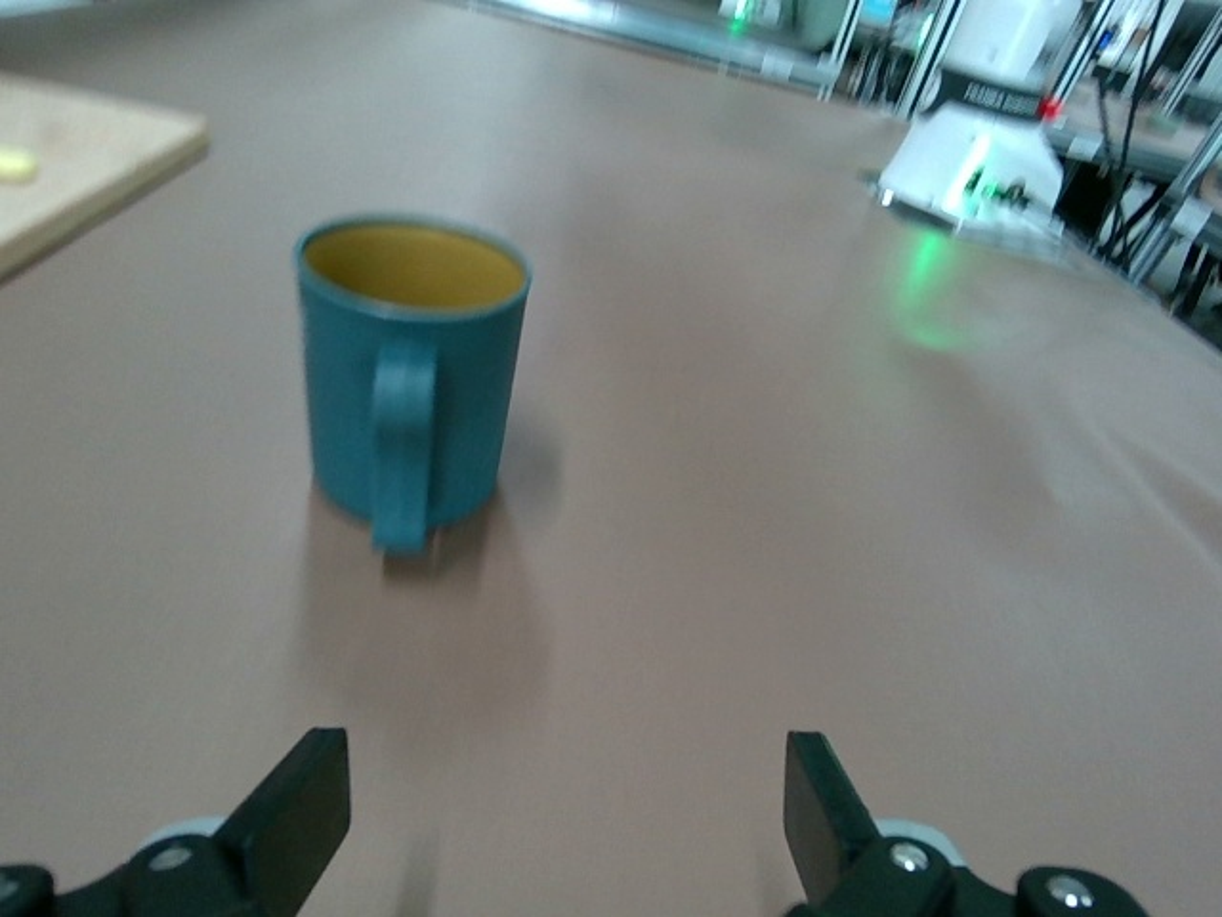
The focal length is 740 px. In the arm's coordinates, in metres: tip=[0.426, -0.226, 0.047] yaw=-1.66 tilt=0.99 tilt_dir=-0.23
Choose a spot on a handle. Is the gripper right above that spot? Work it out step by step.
Handle: at (405, 381)
Spot straight below the gripper: (539, 854)
Error right in the picture ≈ -0.058 m
Error up in the picture ≈ 0.104 m
Picture right, in the arm's axes = (cos(yaw), sin(yaw)) = (cos(-1.66), sin(-1.66)) = (-0.089, -0.996)
Picture up, in the arm's axes = (-sin(yaw), cos(yaw)) = (0.996, -0.089)
Move = error right × picture right + error up × picture up = -0.058 × (-0.089, -0.996) + 0.104 × (0.996, -0.089) = (0.109, 0.049) m
Target = tip + move = (0.426, -0.226) + (0.109, 0.049) = (0.535, -0.177) m
Distance to move = √(0.109² + 0.049²) = 0.120 m
Lined up (within 0.02 m)? 0.120 ≥ 0.02, so no
